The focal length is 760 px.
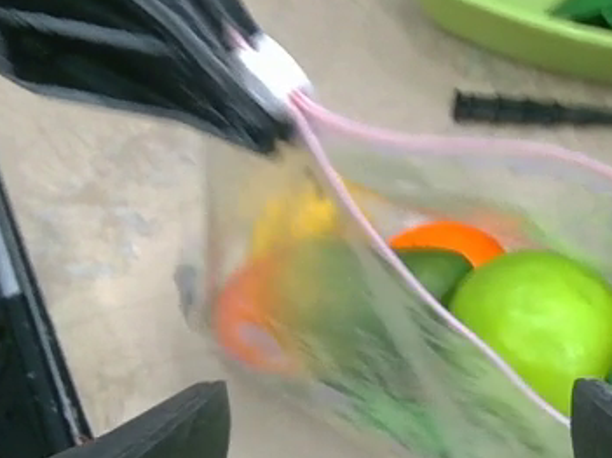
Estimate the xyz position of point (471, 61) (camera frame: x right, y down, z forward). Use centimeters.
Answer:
(12.7, -12.9, 56.7)

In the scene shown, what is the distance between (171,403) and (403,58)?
494 millimetres

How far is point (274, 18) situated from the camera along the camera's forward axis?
0.61 metres

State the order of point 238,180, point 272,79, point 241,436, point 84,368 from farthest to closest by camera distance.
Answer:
point 84,368 → point 241,436 → point 238,180 → point 272,79

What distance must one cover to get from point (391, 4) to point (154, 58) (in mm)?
443

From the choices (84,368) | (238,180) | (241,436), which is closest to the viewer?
(238,180)

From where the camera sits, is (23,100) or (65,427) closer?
(65,427)

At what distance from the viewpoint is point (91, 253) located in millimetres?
554

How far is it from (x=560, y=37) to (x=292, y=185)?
34.3 centimetres

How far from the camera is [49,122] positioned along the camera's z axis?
607mm

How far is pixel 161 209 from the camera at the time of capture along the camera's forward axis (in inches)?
22.02

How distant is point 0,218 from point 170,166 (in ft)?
0.41

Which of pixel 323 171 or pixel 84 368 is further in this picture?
pixel 84 368

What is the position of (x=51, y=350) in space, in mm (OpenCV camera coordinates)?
(-166, 80, 528)

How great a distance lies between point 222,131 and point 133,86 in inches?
1.11

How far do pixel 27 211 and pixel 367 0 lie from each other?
0.30 metres

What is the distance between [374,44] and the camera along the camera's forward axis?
1.933 ft

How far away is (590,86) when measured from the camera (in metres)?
0.54

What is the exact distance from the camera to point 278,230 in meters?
0.24

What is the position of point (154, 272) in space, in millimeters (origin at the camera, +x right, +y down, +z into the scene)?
(-102, 29, 540)

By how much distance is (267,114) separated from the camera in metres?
0.19

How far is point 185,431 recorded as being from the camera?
0.369 feet
